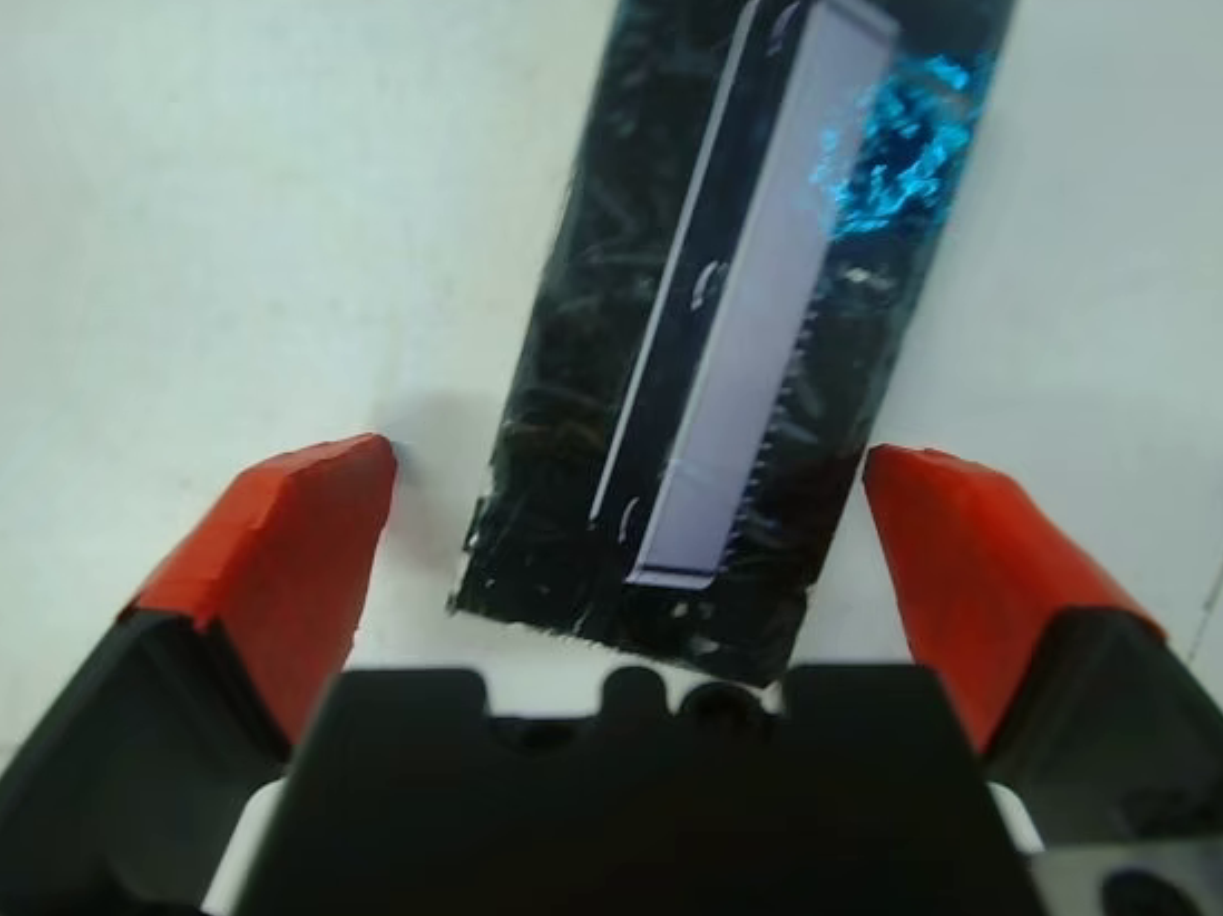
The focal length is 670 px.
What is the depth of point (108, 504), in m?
0.116
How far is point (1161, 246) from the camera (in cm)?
13.2
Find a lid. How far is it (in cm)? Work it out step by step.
Pixel: (740, 319)
Edges: (556, 239), (898, 338)
Apparent size = sqrt((898 - 556)^2 + (338 - 239)^2) = 356 px
Physical size: about 5.4 cm
Depth = focal length * physical size / apparent size = 670 * 5.4 / 356 = 10.2 cm
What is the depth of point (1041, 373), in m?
0.133
